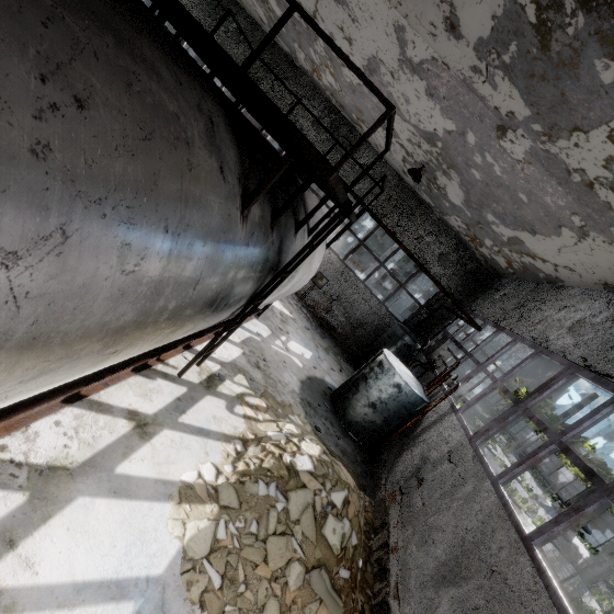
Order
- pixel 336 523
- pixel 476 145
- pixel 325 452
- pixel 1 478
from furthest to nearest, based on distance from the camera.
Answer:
pixel 476 145 > pixel 325 452 > pixel 336 523 > pixel 1 478

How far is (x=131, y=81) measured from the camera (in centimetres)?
200

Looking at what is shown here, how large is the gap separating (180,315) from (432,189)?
11.8m

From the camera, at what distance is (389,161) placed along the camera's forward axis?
14831mm

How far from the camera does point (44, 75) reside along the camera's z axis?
1.47m

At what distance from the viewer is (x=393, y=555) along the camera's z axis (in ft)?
19.6

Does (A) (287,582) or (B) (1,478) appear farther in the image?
(A) (287,582)

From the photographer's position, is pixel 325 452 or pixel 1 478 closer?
pixel 1 478

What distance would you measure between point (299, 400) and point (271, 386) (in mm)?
1011

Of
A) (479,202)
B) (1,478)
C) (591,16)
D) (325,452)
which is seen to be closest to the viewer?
(1,478)

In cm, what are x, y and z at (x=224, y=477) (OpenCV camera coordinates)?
(-120, 249, 503)

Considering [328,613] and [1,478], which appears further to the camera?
[328,613]

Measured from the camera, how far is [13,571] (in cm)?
277

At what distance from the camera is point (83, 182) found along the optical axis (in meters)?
1.71

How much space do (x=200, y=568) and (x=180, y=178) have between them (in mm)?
4056

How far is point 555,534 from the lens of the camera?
14.0ft

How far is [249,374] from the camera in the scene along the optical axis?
786cm

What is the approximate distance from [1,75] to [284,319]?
11.4 m

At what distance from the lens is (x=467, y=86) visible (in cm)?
628

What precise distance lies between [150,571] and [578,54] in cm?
728

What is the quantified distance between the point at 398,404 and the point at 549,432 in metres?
4.02

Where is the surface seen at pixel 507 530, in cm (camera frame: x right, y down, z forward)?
(279, 312, 470)

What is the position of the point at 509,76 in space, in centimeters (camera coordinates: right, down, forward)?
(298, -339, 523)
